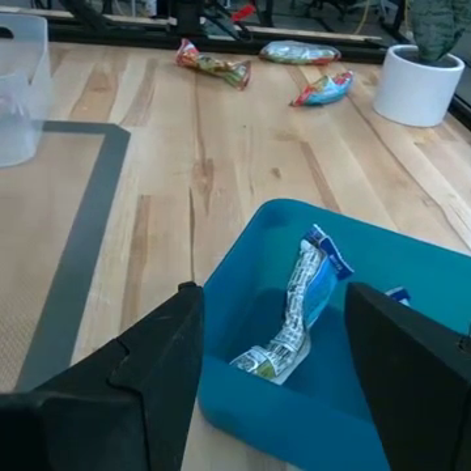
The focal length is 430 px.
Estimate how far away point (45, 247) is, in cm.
30.2
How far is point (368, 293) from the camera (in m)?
0.097
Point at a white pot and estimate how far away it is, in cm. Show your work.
Pixel: (416, 89)
Opposite edges: (381, 75), (451, 97)
Size in pixels = sqrt((451 - 381)^2 + (97 - 75)^2) = 73 px
Physical size: about 8.9 cm
Depth = focal length * physical size / size in pixels = 430 * 8.9 / 73 = 52.4 cm
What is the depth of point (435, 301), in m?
0.251
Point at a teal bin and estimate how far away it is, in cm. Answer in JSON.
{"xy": [302, 419], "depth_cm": 17.5}
